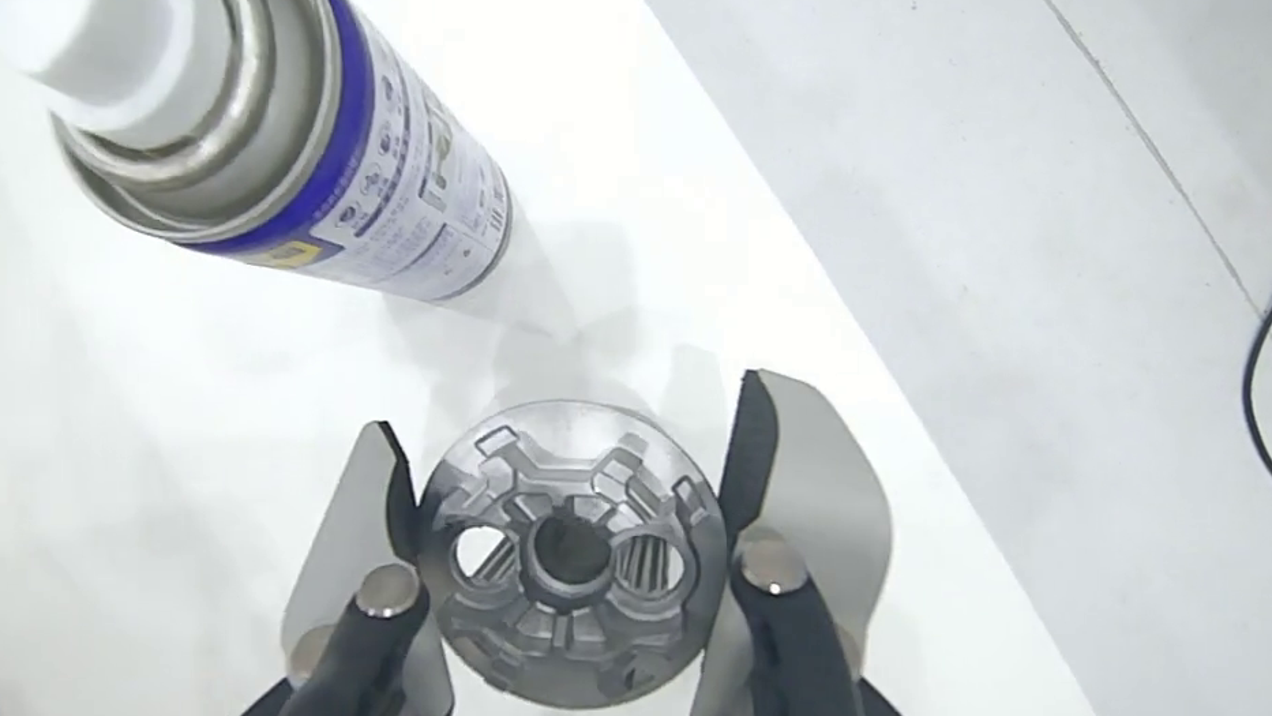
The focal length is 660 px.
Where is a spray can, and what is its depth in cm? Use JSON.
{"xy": [291, 111], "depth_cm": 7.9}
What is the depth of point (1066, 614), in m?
0.737
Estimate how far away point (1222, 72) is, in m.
0.663
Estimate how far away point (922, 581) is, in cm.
17.2
